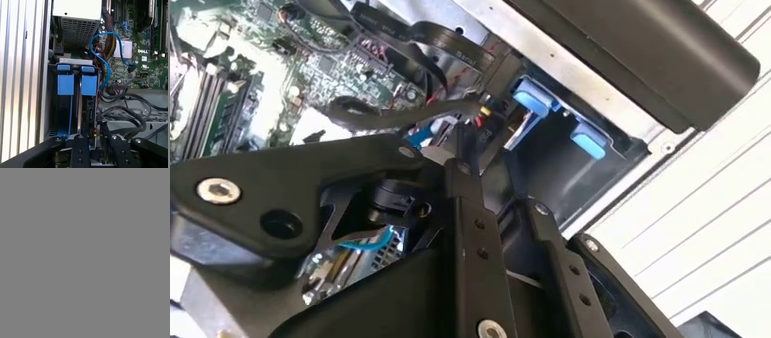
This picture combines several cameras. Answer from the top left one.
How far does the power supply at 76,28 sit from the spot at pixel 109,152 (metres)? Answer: 0.173 metres
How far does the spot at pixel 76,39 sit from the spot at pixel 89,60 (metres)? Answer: 0.087 metres
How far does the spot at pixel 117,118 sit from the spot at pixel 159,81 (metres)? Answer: 0.178 metres
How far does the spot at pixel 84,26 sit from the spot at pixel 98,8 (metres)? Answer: 0.030 metres
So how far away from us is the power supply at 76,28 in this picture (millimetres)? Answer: 205 millimetres
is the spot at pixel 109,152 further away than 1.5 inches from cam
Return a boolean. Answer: true
